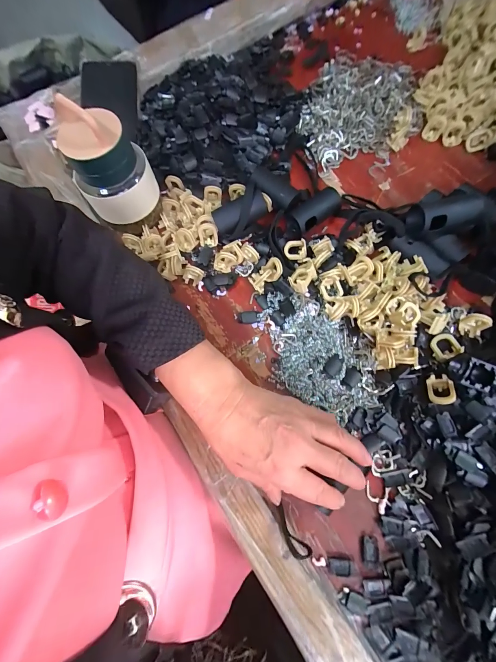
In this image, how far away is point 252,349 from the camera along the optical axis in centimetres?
31.2

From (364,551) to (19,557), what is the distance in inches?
10.30

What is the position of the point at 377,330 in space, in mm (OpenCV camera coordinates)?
(126, 0, 280)

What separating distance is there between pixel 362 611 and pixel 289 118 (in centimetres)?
52.5

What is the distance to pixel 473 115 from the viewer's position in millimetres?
352

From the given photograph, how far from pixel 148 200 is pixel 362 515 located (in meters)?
0.380

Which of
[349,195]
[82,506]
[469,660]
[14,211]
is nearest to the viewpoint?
[82,506]

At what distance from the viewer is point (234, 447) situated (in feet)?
0.685

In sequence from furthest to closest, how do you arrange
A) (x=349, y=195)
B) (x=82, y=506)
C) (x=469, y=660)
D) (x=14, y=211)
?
(x=349, y=195) > (x=469, y=660) > (x=14, y=211) > (x=82, y=506)

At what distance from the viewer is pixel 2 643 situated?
90 mm

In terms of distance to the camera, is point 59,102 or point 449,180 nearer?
point 59,102

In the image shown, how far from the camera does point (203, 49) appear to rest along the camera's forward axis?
409mm

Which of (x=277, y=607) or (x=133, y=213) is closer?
(x=277, y=607)

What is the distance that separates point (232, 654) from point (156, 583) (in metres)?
0.224

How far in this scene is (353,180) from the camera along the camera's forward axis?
14.34 inches

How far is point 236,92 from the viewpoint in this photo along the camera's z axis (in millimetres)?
373

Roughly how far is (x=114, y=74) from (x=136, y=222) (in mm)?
231

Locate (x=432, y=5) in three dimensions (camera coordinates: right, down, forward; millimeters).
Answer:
(271, -479, 425)

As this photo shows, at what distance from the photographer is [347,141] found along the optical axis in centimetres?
36.9

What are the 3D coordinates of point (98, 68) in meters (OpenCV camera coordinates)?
(-0.201, -0.354, 0.389)

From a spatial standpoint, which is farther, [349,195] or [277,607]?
[349,195]

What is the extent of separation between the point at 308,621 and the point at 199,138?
49.9 cm

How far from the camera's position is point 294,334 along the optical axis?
1.004 feet
